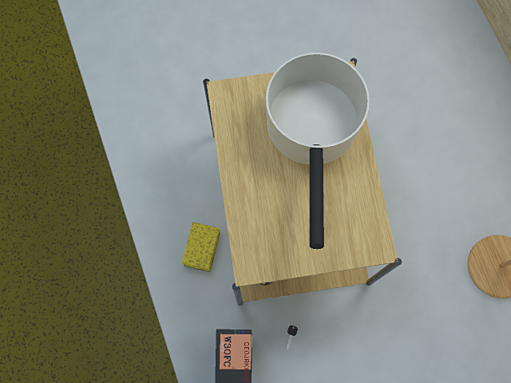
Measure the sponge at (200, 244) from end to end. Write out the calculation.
Real size ≈ 9.2 cm
Edge pixels: (195, 268), (206, 225)
Size in pixels = sqrt((206 - 195)^2 + (268 - 225)^2) = 44 px
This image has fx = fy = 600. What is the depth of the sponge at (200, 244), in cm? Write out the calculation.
Depth = focal length * real size / size in pixels = 600 * 9.2 / 44 = 125.5 cm
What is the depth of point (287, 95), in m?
1.089
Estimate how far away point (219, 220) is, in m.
1.310
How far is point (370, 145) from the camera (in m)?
1.067
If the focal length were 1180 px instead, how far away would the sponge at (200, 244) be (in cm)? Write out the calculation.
Depth = focal length * real size / size in pixels = 1180 * 9.2 / 44 = 246.7 cm
